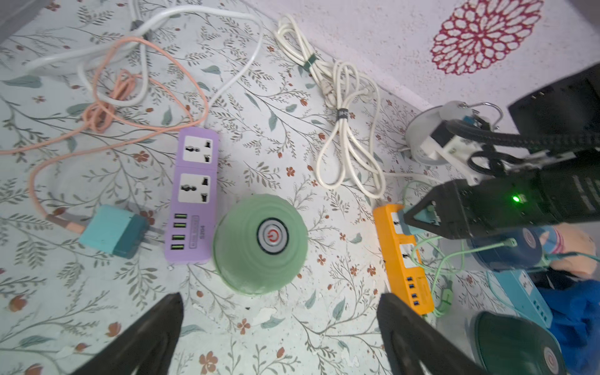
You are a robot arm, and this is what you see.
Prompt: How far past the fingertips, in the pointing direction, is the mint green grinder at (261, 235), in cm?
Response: 7.4

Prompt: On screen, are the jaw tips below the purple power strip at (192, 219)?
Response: Yes.

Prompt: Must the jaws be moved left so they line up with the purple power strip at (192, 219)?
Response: Yes.

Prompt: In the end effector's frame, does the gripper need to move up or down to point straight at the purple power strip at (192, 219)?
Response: down

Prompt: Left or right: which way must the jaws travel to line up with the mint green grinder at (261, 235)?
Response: left

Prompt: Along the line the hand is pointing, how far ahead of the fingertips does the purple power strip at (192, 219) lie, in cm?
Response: 13.1

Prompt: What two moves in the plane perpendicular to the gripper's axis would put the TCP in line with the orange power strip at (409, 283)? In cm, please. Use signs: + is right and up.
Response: 18.6, -17.5

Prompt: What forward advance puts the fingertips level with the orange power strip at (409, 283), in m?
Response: 0.155

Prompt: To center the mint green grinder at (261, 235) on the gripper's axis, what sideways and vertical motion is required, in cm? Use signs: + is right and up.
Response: -2.0, -2.4

